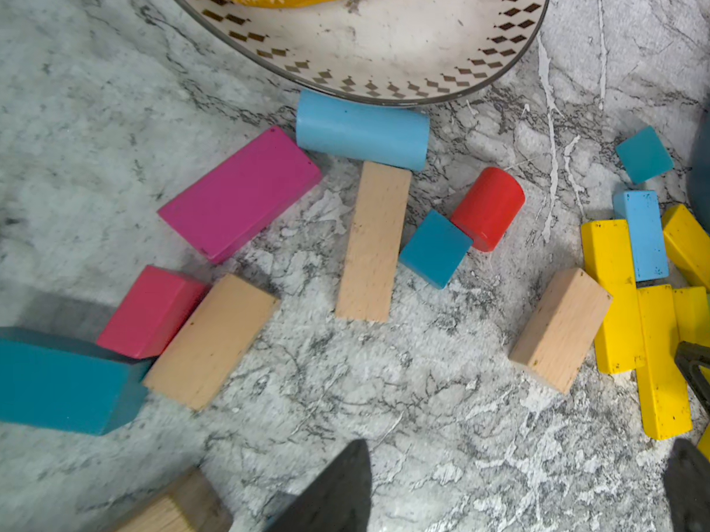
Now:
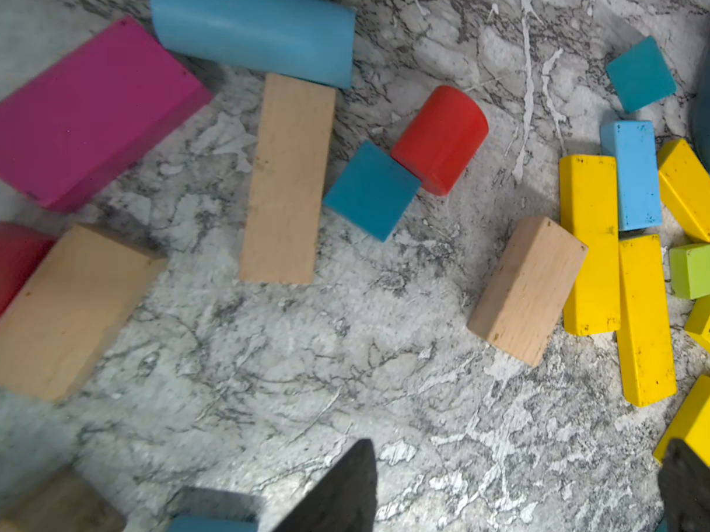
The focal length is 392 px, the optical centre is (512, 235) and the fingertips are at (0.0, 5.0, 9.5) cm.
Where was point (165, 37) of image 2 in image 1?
[301, 139]
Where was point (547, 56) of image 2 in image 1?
[568, 141]
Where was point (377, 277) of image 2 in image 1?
[434, 318]
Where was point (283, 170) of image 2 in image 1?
[371, 232]
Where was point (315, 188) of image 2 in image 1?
[394, 246]
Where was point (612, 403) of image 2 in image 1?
[633, 438]
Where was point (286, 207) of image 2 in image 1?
[373, 260]
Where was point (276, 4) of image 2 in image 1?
[377, 115]
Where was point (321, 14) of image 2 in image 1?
[406, 120]
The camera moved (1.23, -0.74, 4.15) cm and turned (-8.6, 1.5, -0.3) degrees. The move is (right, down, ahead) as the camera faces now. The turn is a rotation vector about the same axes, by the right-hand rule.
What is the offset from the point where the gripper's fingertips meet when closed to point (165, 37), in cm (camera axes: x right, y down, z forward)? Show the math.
Match in image 1: (301, 139)
Lens distortion: small
With the camera's turn undone = (301, 139) rotated by (8.6, -1.5, 0.3) degrees = (277, 70)
Parallax in x = 277 - 165 = 112 px
Pixels from centre = 277 - 512 = -235 px
Depth = (focal length * move right - pixels from centre * move ahead) / parallax = (392 * 1.23 - (-235) * 4.15) / 112 = (482.16 - (-975.25)) / 112 = 1457.41 / 112 = 13.0 cm
Right of the camera ≈ -11.6 cm
Down from the camera ≈ -6.2 cm
From the fingertips = (right, down, depth) - fingertips = (-11.6, -6.2, 13.0) - (0.0, 5.0, 9.5) = (-11.6, -11.2, 3.5) cm
Would closing now pinch that exact spot? no
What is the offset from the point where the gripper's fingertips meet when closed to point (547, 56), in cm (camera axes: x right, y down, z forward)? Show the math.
Match in image 1: (568, 141)
Lens distortion: small, but non-square pixels can throw off triangulation
Depth by eye ≈ 21.1 cm
Right of the camera ≈ 1.9 cm
Down from the camera ≈ -9.1 cm
From the fingertips = (right, down, depth) - fingertips = (1.9, -9.1, 21.1) - (0.0, 5.0, 9.5) = (1.9, -14.1, 11.6) cm
Would closing now pinch that exact spot? no
